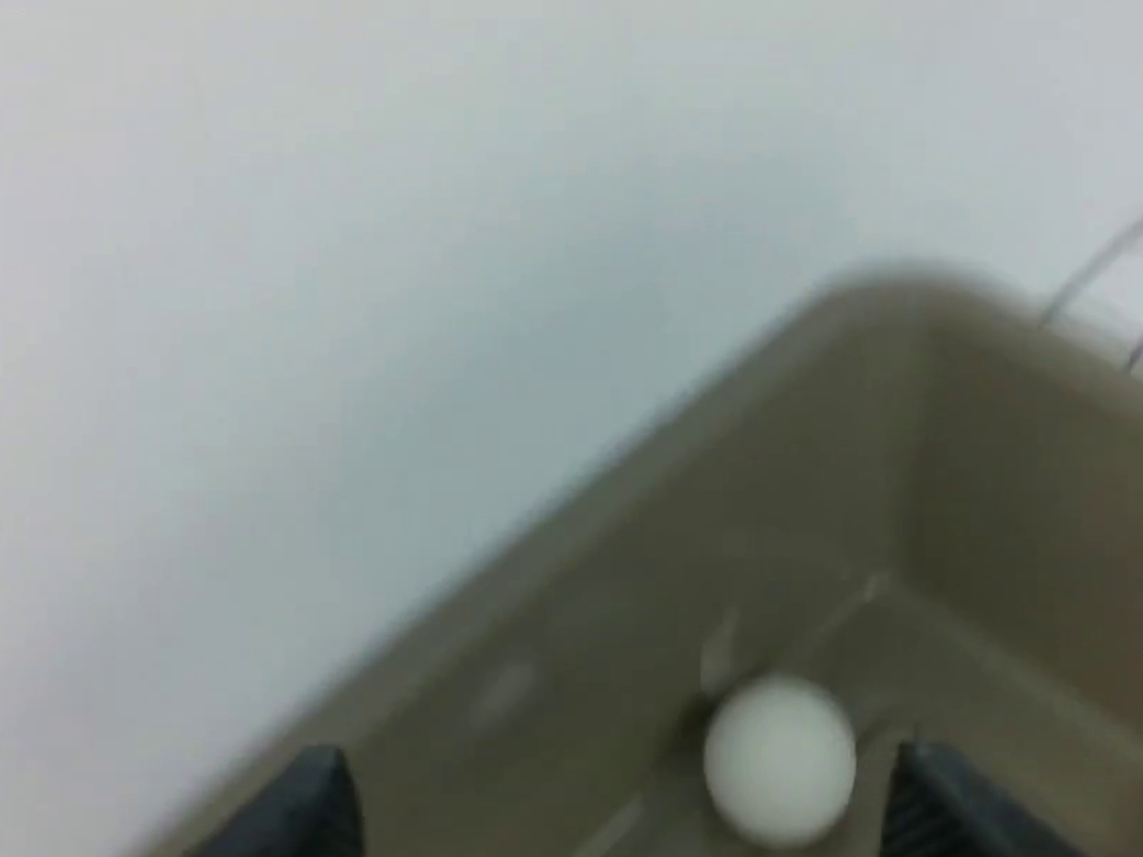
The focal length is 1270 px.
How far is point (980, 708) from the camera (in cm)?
36.8
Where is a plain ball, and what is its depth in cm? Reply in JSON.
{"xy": [778, 738], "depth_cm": 32.6}
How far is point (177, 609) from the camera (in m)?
0.231
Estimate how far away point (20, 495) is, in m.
0.193
